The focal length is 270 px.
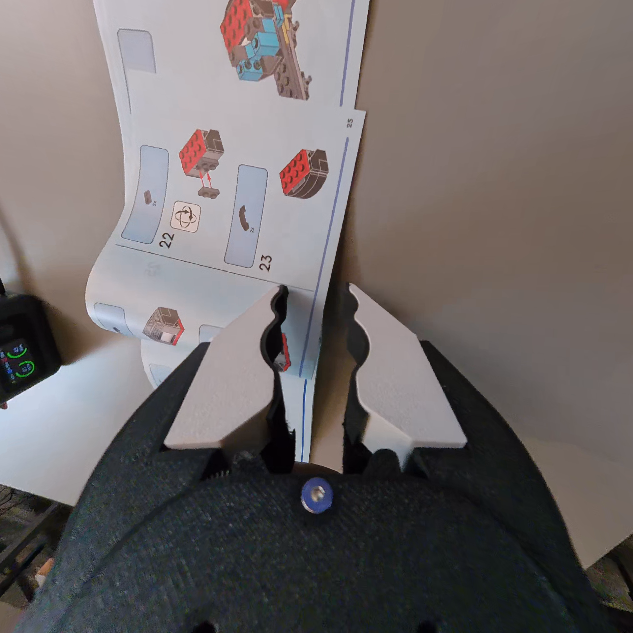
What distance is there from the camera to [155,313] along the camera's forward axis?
160 mm

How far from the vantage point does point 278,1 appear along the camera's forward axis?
119mm

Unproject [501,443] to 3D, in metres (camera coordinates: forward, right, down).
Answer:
(0.063, 0.044, 0.030)

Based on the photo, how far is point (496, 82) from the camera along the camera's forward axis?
119 mm

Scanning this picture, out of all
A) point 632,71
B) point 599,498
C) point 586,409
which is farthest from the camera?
point 599,498

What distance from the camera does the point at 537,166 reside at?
129mm

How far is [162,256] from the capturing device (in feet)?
0.525

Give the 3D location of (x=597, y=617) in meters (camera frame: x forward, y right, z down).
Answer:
(0.040, 0.043, 0.046)

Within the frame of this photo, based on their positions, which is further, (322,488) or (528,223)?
(528,223)

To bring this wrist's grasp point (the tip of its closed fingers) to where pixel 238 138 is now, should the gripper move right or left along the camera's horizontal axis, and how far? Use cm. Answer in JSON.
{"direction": "left", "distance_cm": 4.2}

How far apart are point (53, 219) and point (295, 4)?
195mm

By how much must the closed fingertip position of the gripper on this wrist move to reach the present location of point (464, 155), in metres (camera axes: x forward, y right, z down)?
(-0.021, 0.073, -0.064)

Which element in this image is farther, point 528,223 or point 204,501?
point 528,223

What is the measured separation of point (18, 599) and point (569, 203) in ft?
13.189

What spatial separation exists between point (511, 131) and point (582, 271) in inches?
3.30

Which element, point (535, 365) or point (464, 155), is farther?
point (535, 365)

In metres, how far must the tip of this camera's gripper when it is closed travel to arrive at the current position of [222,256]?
0.059

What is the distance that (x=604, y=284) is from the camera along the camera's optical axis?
0.144 m

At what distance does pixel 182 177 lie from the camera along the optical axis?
15.2cm

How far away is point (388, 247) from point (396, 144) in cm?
5.1

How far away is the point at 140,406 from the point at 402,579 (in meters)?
0.070

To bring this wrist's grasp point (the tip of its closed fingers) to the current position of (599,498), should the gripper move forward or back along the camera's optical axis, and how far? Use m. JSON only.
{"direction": "forward", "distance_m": 0.051}

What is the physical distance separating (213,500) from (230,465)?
1.8 centimetres

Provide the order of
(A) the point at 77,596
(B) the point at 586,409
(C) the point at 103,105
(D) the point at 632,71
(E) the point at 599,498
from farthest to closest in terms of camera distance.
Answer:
(E) the point at 599,498 → (B) the point at 586,409 → (C) the point at 103,105 → (D) the point at 632,71 → (A) the point at 77,596

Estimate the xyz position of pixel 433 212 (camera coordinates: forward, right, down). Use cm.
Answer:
(14.4, 6.3, -5.6)

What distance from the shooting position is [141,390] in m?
0.236

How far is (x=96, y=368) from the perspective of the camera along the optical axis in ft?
0.768
